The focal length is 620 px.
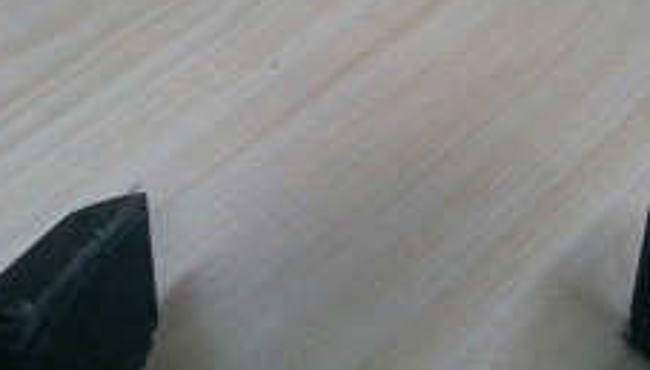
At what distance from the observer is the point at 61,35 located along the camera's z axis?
0.139 metres

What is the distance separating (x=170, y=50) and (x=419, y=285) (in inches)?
2.92

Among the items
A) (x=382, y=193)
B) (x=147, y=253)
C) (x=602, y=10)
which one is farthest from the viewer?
(x=602, y=10)

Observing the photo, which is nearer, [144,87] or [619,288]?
[619,288]

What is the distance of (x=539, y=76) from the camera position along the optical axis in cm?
13.1

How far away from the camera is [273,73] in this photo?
13.3 cm

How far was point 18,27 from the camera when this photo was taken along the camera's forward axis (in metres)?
0.141

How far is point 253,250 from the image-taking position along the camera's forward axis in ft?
0.374

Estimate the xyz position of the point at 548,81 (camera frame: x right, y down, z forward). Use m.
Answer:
(0.047, -0.022, 0.131)

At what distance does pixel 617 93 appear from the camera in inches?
5.07

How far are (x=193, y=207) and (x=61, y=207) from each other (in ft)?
0.083

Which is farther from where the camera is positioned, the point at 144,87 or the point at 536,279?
the point at 144,87

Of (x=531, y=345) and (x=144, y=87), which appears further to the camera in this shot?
(x=144, y=87)

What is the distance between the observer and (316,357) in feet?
0.343

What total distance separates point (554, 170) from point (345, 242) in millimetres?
44

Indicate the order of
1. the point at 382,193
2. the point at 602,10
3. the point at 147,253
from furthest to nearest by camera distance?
1. the point at 602,10
2. the point at 382,193
3. the point at 147,253

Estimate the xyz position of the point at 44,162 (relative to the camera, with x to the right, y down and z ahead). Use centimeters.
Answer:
(-5.5, -0.4, 12.4)

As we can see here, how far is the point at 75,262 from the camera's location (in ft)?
0.237

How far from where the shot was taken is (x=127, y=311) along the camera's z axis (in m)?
0.083

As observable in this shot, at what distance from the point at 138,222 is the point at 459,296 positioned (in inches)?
2.20

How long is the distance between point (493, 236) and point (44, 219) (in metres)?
0.084

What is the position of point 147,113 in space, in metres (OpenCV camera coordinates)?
(-0.036, -0.015, 0.129)
